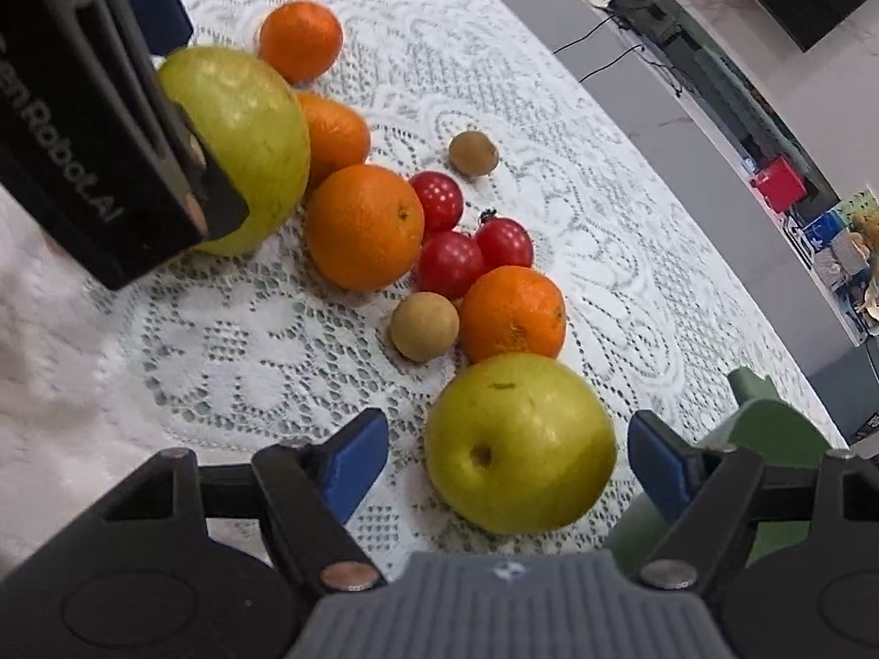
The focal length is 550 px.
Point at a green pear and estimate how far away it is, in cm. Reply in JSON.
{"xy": [520, 438], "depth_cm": 15.3}
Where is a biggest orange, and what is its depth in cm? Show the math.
Location: (364, 216)
Edge pixels: (353, 289), (373, 166)
Size in pixels = √((373 - 353)² + (289 - 166)²) = 125 px
Actual size ≈ 4.6 cm
Distance = focal length × actual size / size in pixels = 550 × 4.6 / 125 = 20.2 cm
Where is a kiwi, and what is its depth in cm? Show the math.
Location: (472, 154)
Edge pixels: (455, 136), (490, 171)
Size in pixels = √((490 - 455)² + (171 - 136)²) = 49 px
Actual size ≈ 2.7 cm
Distance = focal length × actual size / size in pixels = 550 × 2.7 / 49 = 30.3 cm
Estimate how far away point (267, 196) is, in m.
0.153
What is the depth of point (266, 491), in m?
0.076
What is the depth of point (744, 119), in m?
1.629
